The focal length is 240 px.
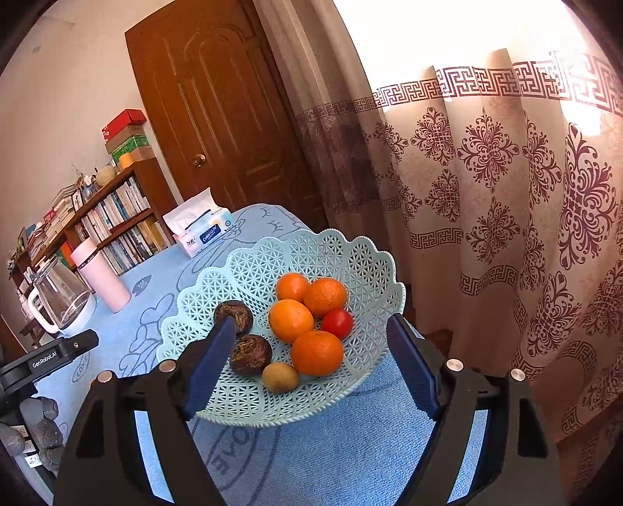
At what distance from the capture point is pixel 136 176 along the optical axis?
3.058 feet

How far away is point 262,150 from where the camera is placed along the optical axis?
3.937ft

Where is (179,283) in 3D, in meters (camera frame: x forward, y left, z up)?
(0.372, 0.226, -0.049)

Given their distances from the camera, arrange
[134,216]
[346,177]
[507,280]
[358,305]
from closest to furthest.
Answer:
[358,305], [507,280], [346,177], [134,216]

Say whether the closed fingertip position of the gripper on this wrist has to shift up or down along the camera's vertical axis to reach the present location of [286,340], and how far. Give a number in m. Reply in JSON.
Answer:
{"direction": "down", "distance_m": 0.035}

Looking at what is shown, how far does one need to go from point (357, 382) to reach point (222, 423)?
3.08 inches

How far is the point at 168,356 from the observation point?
160 millimetres

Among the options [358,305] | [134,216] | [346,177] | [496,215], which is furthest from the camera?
[134,216]

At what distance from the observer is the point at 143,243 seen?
1164mm

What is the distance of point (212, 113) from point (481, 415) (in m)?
1.441

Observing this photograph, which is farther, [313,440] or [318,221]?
[318,221]

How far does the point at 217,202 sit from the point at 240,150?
33.2 cm

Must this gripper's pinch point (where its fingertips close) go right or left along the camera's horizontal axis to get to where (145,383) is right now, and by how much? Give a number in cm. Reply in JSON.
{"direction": "left", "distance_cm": 5.8}

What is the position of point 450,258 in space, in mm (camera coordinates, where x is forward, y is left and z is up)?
(603, -407, -9)

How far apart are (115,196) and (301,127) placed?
109.5 centimetres

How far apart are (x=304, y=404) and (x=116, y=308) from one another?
46.3cm

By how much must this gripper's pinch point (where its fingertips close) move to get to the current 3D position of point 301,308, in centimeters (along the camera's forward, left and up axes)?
(6.6, 0.7, -0.8)

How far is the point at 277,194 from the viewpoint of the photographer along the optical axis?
1317 mm

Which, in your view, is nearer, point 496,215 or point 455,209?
point 496,215

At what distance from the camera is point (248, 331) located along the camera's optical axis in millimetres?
225

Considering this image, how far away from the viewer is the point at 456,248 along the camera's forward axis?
582 millimetres

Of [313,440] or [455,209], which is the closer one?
[313,440]

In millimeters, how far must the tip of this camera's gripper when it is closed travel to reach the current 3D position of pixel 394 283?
78

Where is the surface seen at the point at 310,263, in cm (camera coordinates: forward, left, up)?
(26.7, -0.2, -0.9)

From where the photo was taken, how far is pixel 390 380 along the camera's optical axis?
0.476 ft

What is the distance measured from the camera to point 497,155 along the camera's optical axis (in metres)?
0.284

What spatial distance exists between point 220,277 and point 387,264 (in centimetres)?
17.9
